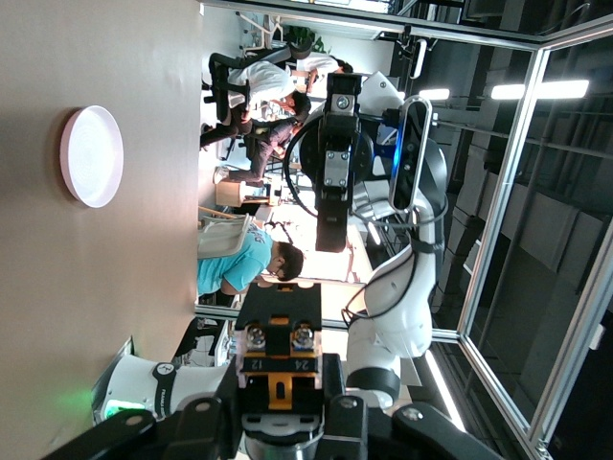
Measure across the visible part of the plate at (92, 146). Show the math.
Actual size ≈ 18.1 cm
Edge pixels: (91, 105), (91, 206)
Apparent size = 206 - 105 = 101 px
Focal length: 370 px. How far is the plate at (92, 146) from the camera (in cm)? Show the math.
Distance = focal length * actual size / apparent size = 370 * 18.1 / 101 = 66.3 cm
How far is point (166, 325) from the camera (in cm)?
122.8
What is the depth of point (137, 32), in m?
0.81
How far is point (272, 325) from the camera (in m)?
0.12
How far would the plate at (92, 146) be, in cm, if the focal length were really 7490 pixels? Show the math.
Distance = focal length * actual size / apparent size = 7490 * 18.1 / 101 = 1342.3 cm
